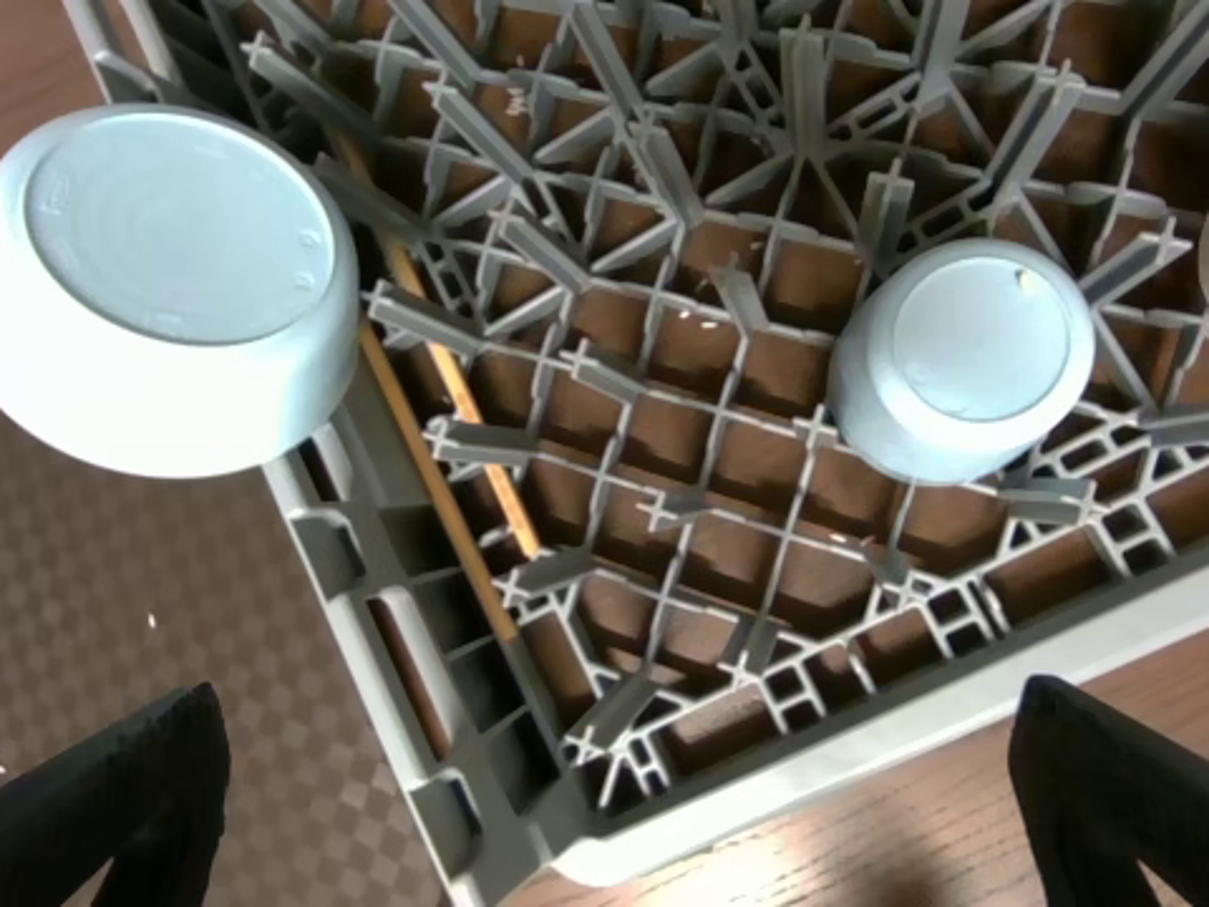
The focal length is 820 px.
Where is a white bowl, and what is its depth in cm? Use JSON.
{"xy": [154, 293], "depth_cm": 22.4}
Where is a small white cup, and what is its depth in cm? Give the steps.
Location: (965, 351)
Endpoints: (884, 284), (1039, 439)
Size in the image = √((1039 − 884)² + (439 − 284)²) = 219 px
Physical size ≈ 5.8 cm
Distance = focal length × physical size / size in the image = 820 × 5.8 / 219 = 21.7 cm
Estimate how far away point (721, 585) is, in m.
0.33
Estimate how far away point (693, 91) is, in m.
0.33
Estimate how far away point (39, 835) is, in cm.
6.4
